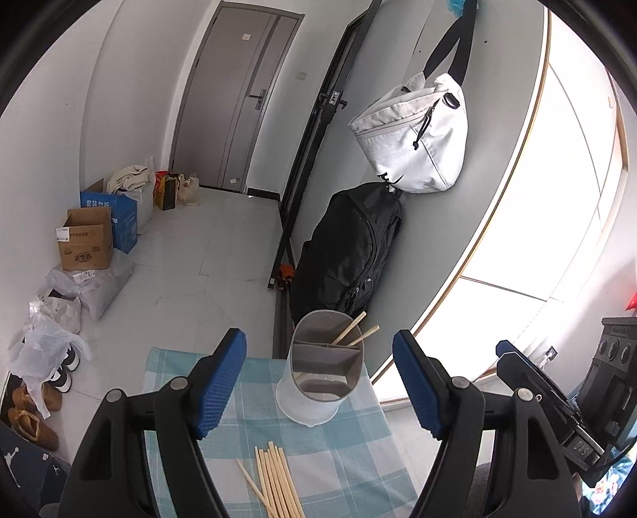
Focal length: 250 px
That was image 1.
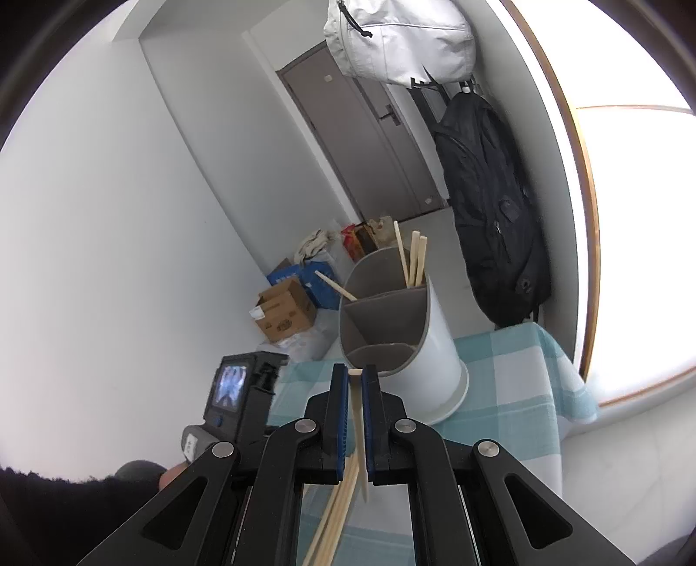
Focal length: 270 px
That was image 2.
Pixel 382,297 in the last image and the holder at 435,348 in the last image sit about 78 millimeters from each other.
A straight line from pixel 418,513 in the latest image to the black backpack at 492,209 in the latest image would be 431 millimeters long.
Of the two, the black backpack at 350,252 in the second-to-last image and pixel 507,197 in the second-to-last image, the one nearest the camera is pixel 507,197 in the second-to-last image.
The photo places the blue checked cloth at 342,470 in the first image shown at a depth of 306 millimeters.
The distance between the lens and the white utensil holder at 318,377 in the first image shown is 354 millimeters.
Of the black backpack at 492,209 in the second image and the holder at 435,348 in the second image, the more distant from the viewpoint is the black backpack.
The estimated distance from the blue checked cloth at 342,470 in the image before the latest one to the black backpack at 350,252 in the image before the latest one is 444 millimeters.
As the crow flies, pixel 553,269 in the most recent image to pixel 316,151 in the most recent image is 2507 millimeters.
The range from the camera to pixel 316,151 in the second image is 2310 millimeters.
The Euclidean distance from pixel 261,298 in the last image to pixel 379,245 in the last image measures 1112 millimeters.
